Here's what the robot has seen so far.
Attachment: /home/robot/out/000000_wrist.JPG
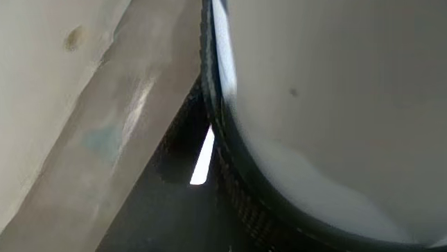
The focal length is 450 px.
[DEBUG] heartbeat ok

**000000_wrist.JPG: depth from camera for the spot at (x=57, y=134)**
roughly 34.9 cm

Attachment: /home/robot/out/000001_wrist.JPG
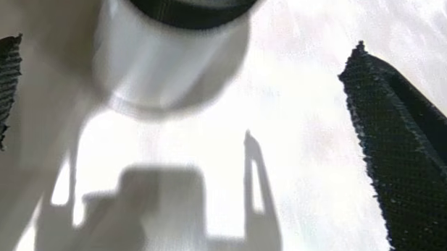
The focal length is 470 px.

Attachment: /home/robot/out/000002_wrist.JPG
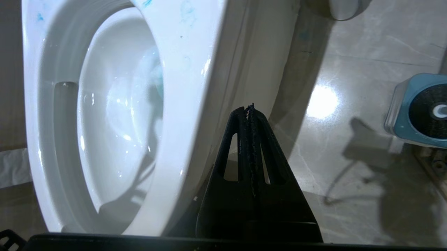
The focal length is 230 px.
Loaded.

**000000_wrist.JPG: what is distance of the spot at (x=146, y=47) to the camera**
roughly 34.8 cm

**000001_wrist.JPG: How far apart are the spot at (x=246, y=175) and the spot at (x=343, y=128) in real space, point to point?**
roughly 6.9 cm

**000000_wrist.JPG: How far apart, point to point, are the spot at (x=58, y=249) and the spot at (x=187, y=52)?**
roughly 16.5 cm

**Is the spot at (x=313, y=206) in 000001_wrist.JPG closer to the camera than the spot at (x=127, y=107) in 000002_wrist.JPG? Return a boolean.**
true

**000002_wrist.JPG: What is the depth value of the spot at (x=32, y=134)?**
roughly 38.7 cm

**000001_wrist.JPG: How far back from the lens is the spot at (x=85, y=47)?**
roughly 27.1 cm

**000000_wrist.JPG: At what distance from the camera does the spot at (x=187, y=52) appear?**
roughly 34.1 cm

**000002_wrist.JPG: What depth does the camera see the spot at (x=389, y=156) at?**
roughly 49.4 cm

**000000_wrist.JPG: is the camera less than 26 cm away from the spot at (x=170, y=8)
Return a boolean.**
false

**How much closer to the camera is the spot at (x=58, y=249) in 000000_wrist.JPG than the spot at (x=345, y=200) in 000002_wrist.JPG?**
20.5 cm

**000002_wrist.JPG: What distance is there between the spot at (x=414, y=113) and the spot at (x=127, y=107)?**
roughly 50.9 cm

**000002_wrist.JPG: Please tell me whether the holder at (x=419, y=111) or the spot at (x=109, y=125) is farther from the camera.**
the spot at (x=109, y=125)

